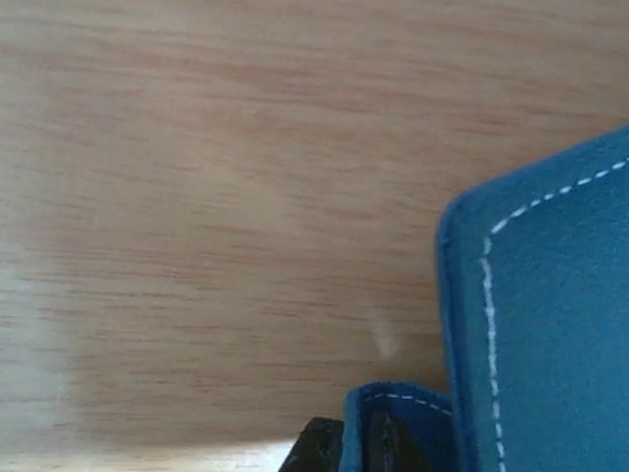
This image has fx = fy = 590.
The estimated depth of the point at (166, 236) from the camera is 9 centimetres.
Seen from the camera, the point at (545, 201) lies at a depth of 8 centimetres.
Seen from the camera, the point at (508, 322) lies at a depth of 9 centimetres.
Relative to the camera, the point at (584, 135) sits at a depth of 9 centimetres.
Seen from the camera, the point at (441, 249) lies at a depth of 9 centimetres.
